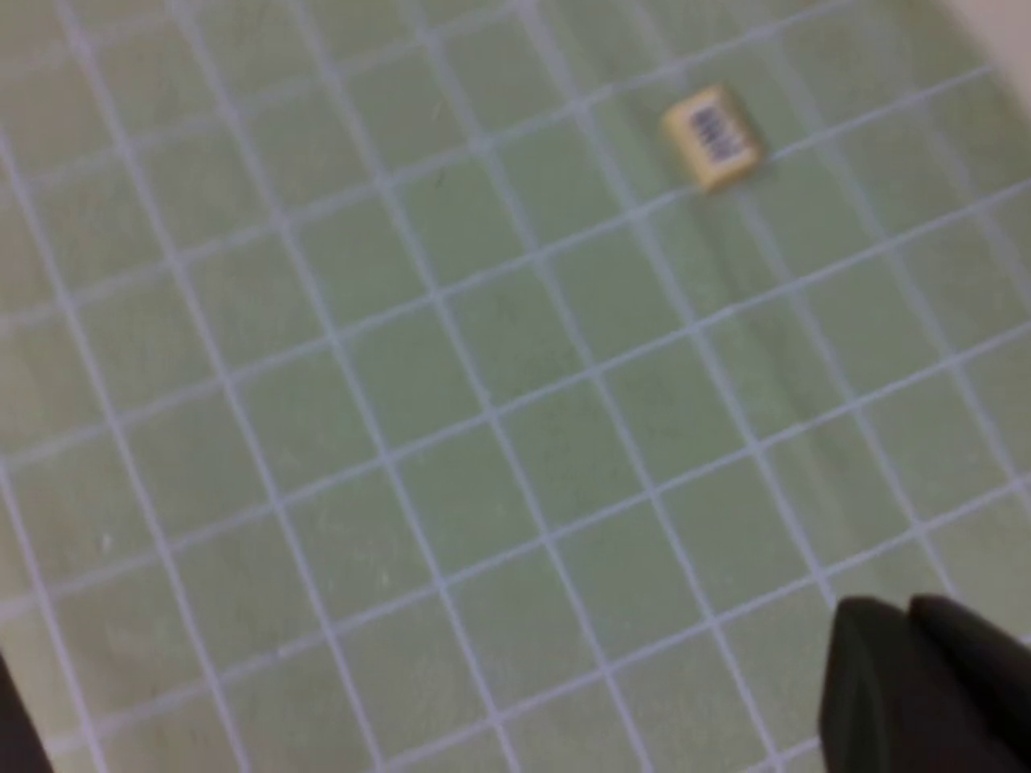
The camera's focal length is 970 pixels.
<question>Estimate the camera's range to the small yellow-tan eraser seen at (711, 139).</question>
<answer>37.4 centimetres</answer>
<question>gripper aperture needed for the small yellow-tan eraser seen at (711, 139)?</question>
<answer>3.0 centimetres</answer>
